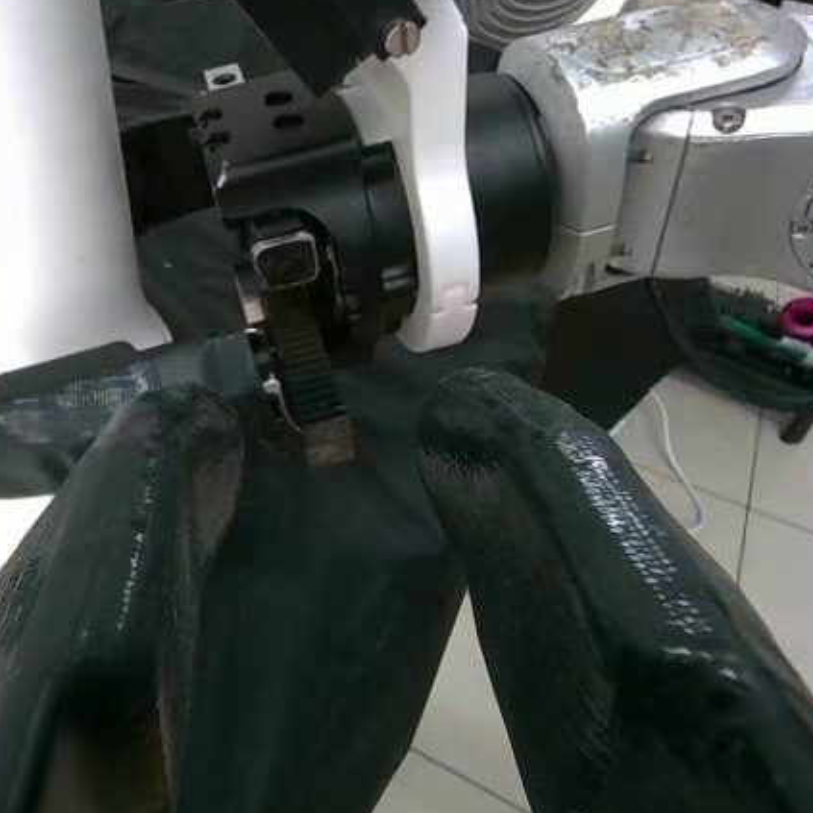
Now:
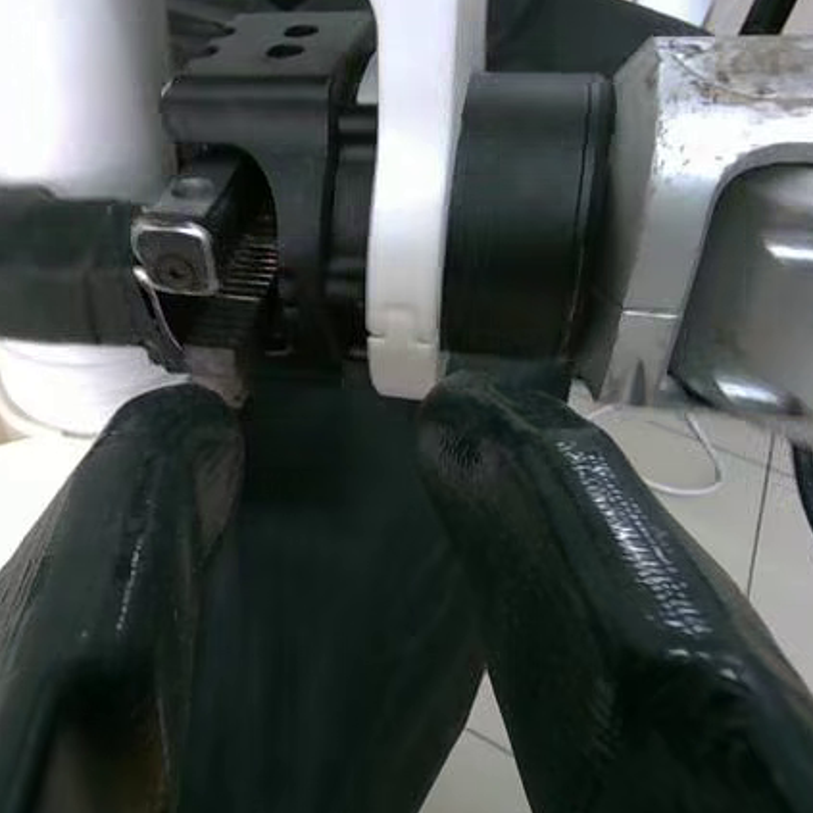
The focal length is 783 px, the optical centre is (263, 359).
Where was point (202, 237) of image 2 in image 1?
moved
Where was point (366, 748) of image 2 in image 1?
[313, 766]
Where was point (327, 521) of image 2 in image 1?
[285, 561]
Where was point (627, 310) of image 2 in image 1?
moved
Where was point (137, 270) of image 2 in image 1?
moved
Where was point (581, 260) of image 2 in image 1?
moved
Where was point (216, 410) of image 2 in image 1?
on the gripper
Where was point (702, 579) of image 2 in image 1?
on the gripper
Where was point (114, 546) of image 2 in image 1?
on the gripper
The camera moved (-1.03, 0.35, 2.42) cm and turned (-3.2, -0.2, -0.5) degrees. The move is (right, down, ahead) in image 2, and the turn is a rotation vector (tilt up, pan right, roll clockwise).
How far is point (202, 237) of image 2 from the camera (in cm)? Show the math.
Match in image 1: it moved, so can't triangulate
Depth by eye: about 10.7 cm
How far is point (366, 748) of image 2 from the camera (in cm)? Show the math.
Match in image 1: (313, 766)
Lens distortion: small
With the camera's turn undone = (313, 766) rotated by (3.2, 0.2, 0.5) degrees = (311, 712)
Shift in x = 311 - 366 = -55 px
Pixels from centre = 311 - 263 = 48 px
Depth = (focal length * move right - pixels from centre * move ahead) / shift = (783 * (-1.03) - 48 * 2.42) / (-55) = (-806.49 - 116.16) / (-55) = -922.65 / (-55) = 16.8 cm
